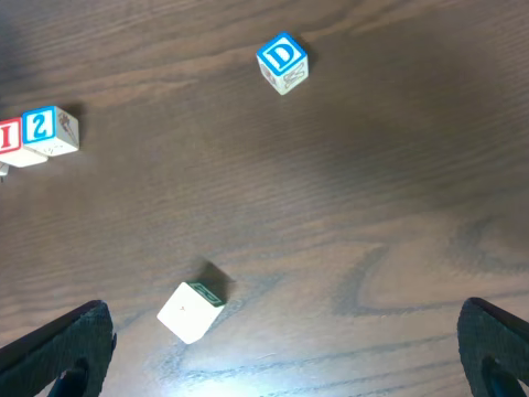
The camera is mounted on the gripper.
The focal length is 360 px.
If y coordinates were measured upward from the bottom edge of the photo, which of the block at 281,55 or the blue-faced cube at 52,133 would have the larger y?
=> the block
If a cover slid in from the right edge of the image, would the block at 281,55 be hidden after or before the blue-faced cube at 52,133?
=> before
Moving your eyes downward from the top of the picture, which do you hit first: the block at 281,55 or the blue-faced cube at 52,133?
=> the block
Suppose someone rolled the blue-faced cube at 52,133 directly at the block at 281,55. Would it head toward the left or right of the photo?
=> right
